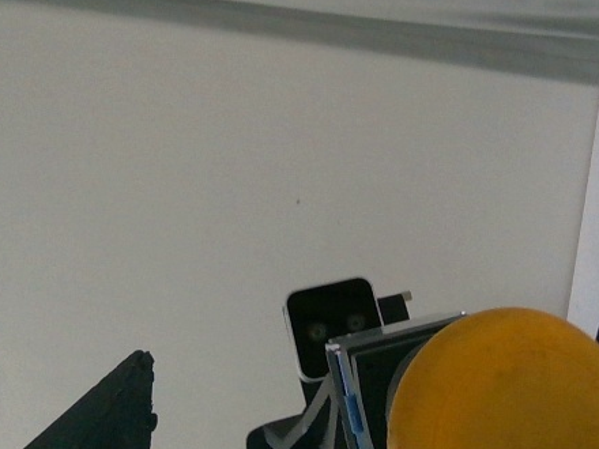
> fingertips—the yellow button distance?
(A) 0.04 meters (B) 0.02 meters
A
